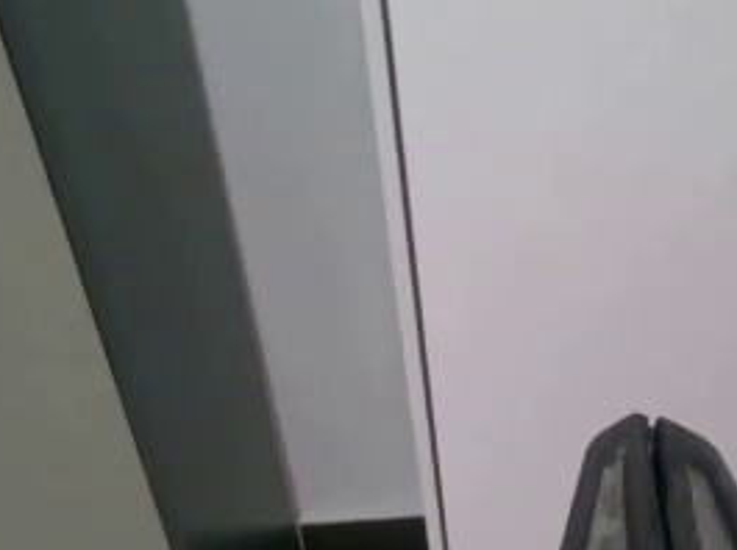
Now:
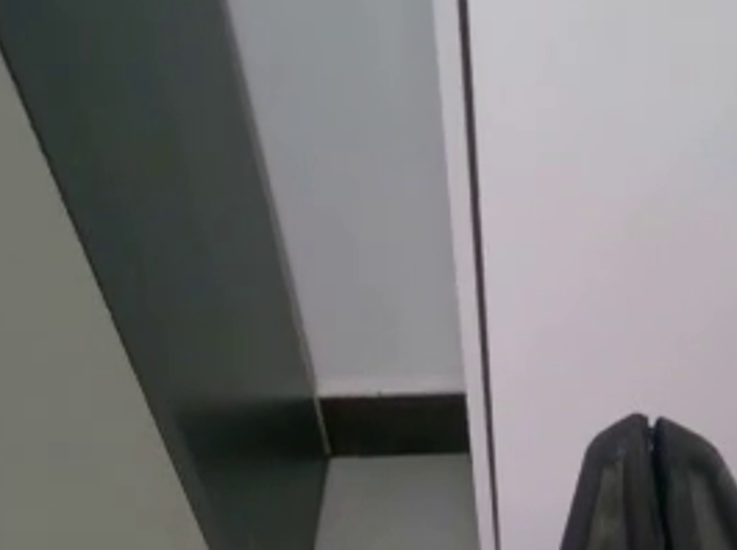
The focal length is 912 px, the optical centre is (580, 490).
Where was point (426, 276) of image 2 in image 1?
[394, 409]
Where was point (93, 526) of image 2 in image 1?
out of view
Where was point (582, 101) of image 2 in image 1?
[497, 231]
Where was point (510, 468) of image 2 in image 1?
[462, 544]
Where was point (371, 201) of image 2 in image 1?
[345, 346]
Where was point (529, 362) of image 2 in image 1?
[472, 446]
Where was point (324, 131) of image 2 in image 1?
[305, 290]
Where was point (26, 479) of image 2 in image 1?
out of view
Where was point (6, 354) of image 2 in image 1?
[38, 455]
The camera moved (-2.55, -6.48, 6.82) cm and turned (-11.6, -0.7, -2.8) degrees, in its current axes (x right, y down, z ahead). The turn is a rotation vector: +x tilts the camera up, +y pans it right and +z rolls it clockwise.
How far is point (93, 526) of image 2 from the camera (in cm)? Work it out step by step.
In image 1: out of view, so can't triangulate
Depth ~ 44.9 cm
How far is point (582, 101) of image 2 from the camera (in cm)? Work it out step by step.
In image 1: (497, 231)
Lens distortion: small
Corrected for the turn = (497, 231) rotated by (11.6, 0.7, 2.8) degrees = (520, 13)
Disparity in y = 13 - 101 = -88 px
Pixels from centre = 13 - 490 = -477 px
Depth = (focal length * move down - pixels from centre * move ahead) / disparity = (912 * (-6.48) - (-477) * 6.82) / (-88) = (-5909.76 - (-3253.14)) / (-88) = -2656.62 / (-88) = 30.2 cm
